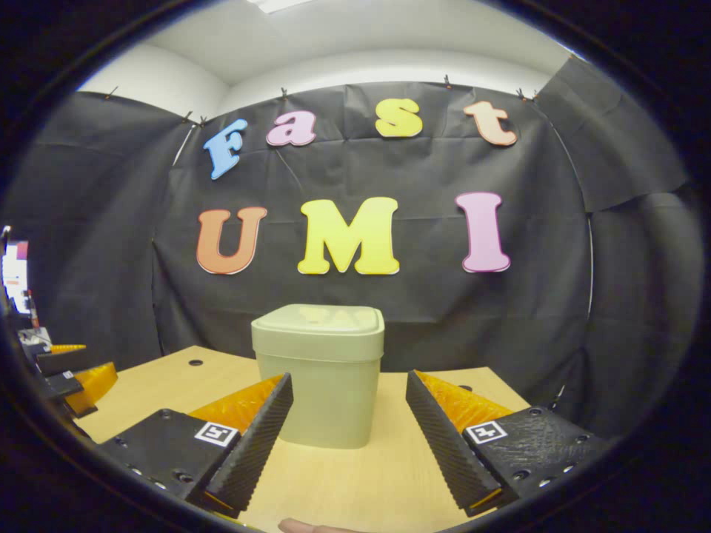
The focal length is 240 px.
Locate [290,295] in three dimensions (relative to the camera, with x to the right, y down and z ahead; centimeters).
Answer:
(-22.9, 11.4, 81.0)

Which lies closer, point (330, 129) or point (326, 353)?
point (326, 353)

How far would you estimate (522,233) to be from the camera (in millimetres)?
642

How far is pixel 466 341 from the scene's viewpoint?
2.288ft

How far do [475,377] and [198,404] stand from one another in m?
0.81

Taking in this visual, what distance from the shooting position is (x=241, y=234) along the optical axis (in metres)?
0.84

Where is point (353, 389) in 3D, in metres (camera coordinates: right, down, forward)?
(-0.002, 0.202, 0.303)

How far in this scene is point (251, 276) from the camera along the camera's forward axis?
0.82 meters

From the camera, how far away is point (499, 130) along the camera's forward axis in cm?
65.9

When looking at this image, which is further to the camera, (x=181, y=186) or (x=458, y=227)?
(x=181, y=186)

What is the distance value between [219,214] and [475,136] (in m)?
1.09

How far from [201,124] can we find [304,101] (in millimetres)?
618

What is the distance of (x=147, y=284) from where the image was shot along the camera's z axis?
2.394ft

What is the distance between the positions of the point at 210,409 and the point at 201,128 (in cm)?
146.2

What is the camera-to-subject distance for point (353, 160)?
2.702ft

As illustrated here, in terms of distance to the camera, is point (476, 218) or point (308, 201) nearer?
point (476, 218)

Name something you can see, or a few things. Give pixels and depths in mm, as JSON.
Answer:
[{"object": "bin", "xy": [319, 374], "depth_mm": 302}, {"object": "lid", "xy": [320, 318], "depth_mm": 362}]

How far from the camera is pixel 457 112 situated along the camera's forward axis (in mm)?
720
